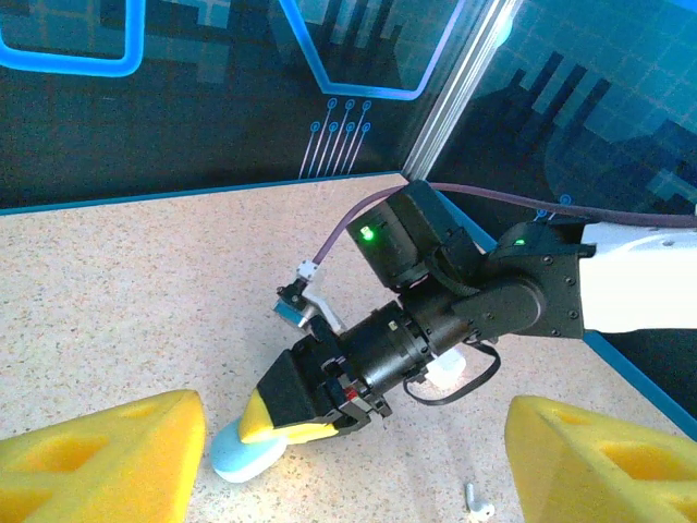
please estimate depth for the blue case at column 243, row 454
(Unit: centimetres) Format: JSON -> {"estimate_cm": 31.7}
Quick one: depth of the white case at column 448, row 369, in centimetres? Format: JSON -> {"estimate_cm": 46.5}
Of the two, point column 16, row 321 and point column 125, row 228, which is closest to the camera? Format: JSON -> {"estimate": "point column 16, row 321"}
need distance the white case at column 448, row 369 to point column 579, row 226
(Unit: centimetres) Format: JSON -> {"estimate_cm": 24.0}
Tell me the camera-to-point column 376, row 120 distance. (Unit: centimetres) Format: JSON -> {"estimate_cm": 72.8}
